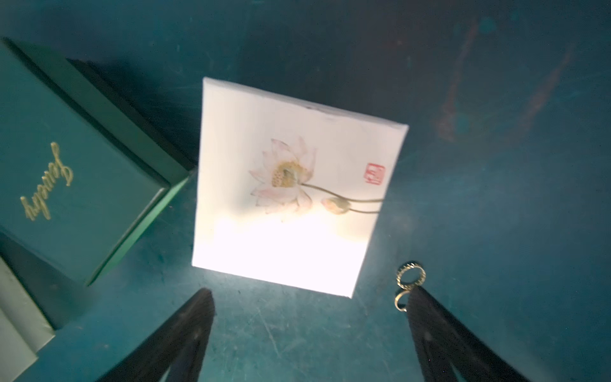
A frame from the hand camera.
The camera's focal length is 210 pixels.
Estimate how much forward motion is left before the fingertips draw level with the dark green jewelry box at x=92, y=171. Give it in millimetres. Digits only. 29
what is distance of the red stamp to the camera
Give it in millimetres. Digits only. 95
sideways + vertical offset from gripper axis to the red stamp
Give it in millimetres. right by 30, up by 50
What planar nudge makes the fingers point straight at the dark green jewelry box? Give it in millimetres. left by 100, up by 48
